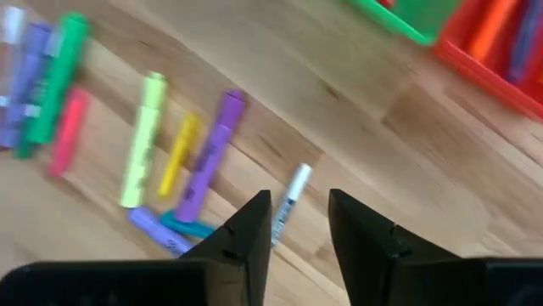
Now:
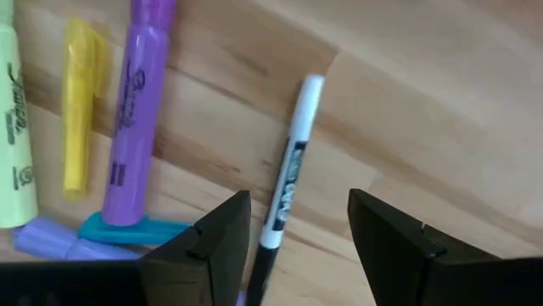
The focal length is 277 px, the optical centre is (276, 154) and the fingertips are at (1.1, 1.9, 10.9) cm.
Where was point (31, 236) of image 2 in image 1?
[137, 215]
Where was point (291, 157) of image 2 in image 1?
[284, 207]
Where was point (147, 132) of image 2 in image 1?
[209, 173]
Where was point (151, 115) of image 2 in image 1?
[213, 165]
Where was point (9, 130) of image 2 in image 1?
[143, 158]
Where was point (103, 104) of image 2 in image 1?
[190, 154]
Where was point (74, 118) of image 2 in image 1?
[174, 157]
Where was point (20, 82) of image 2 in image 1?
[155, 135]
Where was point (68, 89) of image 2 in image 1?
[176, 142]
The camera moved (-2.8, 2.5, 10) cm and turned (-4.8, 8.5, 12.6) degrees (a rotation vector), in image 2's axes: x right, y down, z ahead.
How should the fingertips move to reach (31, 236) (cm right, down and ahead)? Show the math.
Match in image 1: (137, 215)
Lens distortion: small
With the camera's turn undone = (137, 215) rotated by (4.8, -8.5, -12.6) degrees = (101, 231)
Shift in x = 101 − 31 = 70 px
Pixels from centre = 101 − 276 = -175 px
Depth = (focal length × move right − pixels from centre × move ahead) / shift = (277 × (-2.8) − (-175) × 10) / 70 = (-775.6 − (-1750)) / 70 = 974.4 / 70 = 13.9 cm
Right of the camera = (x − centre x) × depth / focal length = (31 − 276) × 13.9 / 277 = -12.3 cm
Down from the camera = (y − centre y) × depth / focal length = (236 − 154) × 13.9 / 277 = 4.1 cm
From the fingertips = (right, down, depth) − fingertips = (-12.3, 4.1, 13.9) − (1.1, 1.9, 10.9) = (-13.4, 2.2, 3.0) cm
Between the fingers? no
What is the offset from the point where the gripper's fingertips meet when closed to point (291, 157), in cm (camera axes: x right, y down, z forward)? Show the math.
Match in image 1: (284, 207)
Lens distortion: small
With the camera's turn undone = (284, 207) rotated by (4.8, -8.5, -12.6) degrees = (252, 185)
Shift in x = 252 − 291 = -39 px
Pixels from centre = 252 − 276 = -24 px
Depth = (focal length × move right − pixels from centre × move ahead) / shift = (277 × (-2.8) − (-24) × 10) / (-39) = (-775.6 − (-240)) / (-39) = -535.6 / (-39) = 13.7 cm
Right of the camera = (x − centre x) × depth / focal length = (291 − 276) × 13.7 / 277 = 0.7 cm
Down from the camera = (y − centre y) × depth / focal length = (157 − 154) × 13.7 / 277 = 0.1 cm
From the fingertips = (right, down, depth) − fingertips = (0.7, 0.1, 13.7) − (1.1, 1.9, 10.9) = (-0.4, -1.8, 2.8) cm
Between the fingers? no
